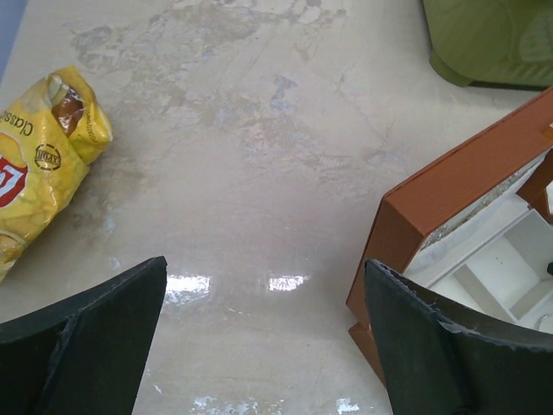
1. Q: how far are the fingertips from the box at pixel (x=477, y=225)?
26.0 cm.
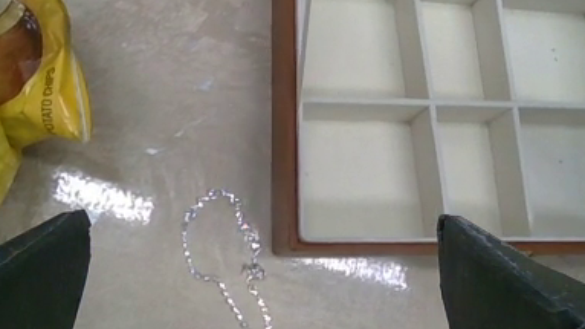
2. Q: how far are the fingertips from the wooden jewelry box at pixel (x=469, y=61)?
28.5 cm.
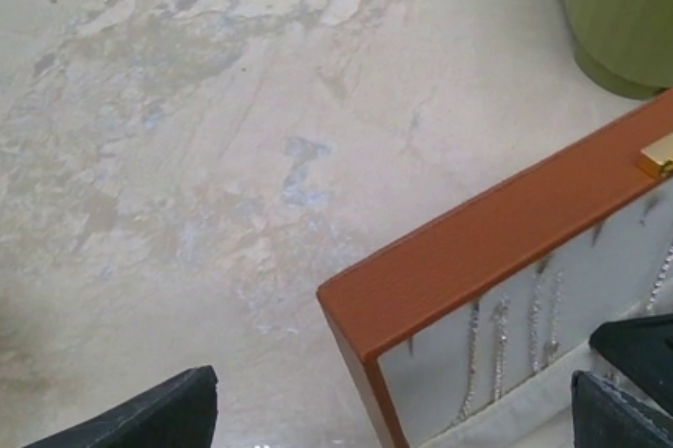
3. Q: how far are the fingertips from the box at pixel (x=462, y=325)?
6.3 cm.
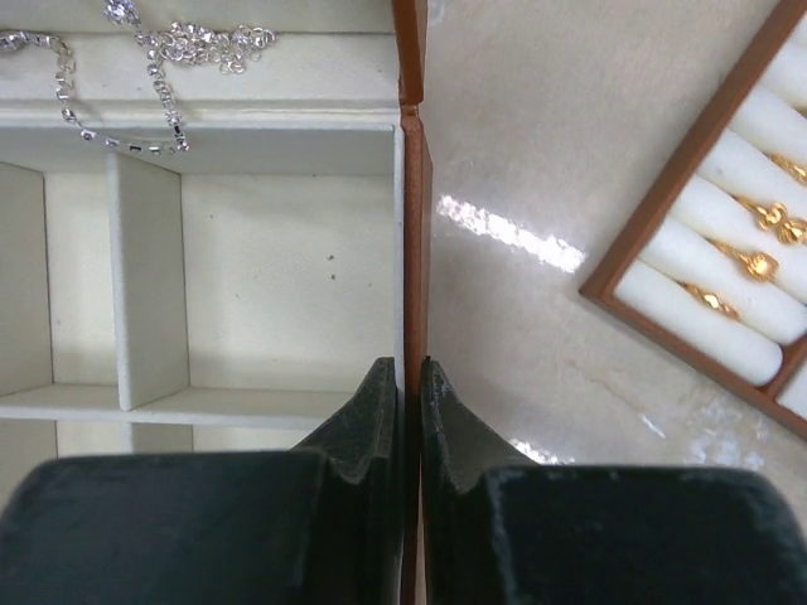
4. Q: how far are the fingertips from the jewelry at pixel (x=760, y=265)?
10.9 cm.
